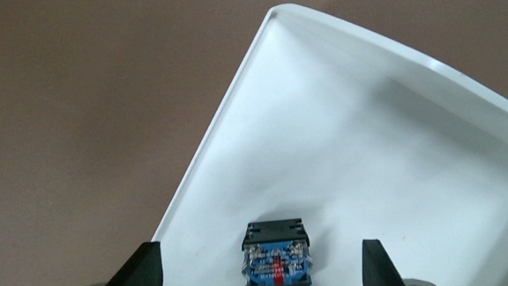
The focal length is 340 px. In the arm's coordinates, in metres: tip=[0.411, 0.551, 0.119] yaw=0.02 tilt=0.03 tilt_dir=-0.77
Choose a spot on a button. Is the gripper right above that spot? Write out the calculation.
Button: at (277, 261)
Going straight down, the gripper lands at: (263, 226)
Error right in the image ≈ 0.008 m
Error up in the image ≈ -0.014 m
Image right, in the arm's axes = (cos(yaw), sin(yaw)) = (cos(0.02), sin(0.02)) = (1.000, 0.020)
Image up, in the arm's axes = (-sin(yaw), cos(yaw)) = (-0.020, 1.000)
Move = error right * image right + error up * image up = 0.008 * (1.000, 0.020) + (-0.014) * (-0.020, 1.000) = (0.008, -0.014) m
New position = tip + move = (0.411, 0.551) + (0.008, -0.014) = (0.419, 0.537) m
Length of the move = sqrt(0.008^2 + (-0.014)^2) = 0.016 m
Lined up (within 0.02 m)? 0.016 < 0.02, so yes
